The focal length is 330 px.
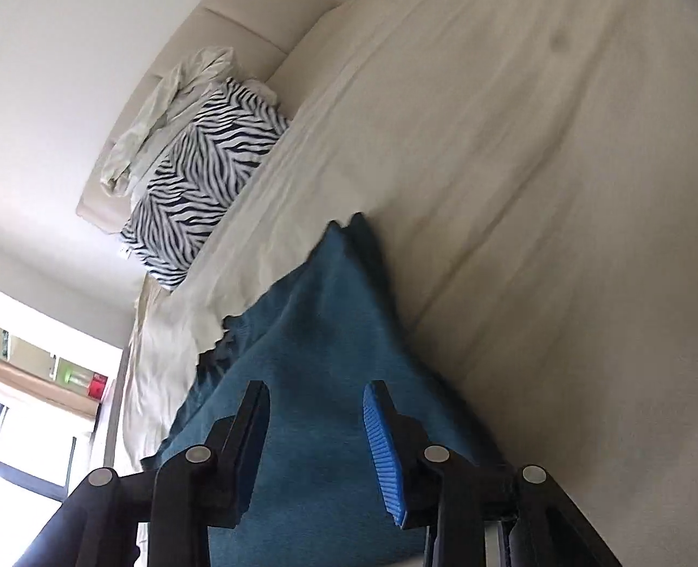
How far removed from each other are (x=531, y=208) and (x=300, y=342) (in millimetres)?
191

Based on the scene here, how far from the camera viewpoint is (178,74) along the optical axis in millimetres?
819

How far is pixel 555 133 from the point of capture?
19.4cm

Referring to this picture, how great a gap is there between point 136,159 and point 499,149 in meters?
1.122

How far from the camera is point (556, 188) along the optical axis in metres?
0.182

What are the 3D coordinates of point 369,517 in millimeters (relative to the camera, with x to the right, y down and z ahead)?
(15, 125, 146)

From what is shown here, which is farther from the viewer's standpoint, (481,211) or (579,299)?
(481,211)

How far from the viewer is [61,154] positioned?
1.431 meters

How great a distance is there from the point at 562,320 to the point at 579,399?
0.043 meters

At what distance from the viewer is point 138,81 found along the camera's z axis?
4.704 feet

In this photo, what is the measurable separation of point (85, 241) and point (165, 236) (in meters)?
1.638

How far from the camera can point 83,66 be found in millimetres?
1213

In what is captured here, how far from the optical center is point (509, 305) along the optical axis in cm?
18.1

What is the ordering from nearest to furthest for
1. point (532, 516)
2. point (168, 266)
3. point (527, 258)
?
1. point (532, 516)
2. point (527, 258)
3. point (168, 266)

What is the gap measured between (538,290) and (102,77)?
7.614 ft

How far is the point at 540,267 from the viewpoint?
0.174 m

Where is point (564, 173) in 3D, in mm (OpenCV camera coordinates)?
(146, -74, 180)

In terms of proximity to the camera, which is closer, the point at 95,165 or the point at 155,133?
the point at 155,133

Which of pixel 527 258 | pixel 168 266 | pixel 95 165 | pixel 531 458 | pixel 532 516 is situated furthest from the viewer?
pixel 95 165

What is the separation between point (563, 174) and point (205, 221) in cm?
86.9

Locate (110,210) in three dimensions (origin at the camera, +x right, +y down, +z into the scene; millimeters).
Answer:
(-1513, -496, 1707)

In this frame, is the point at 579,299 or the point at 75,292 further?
the point at 75,292

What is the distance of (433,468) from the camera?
68 mm
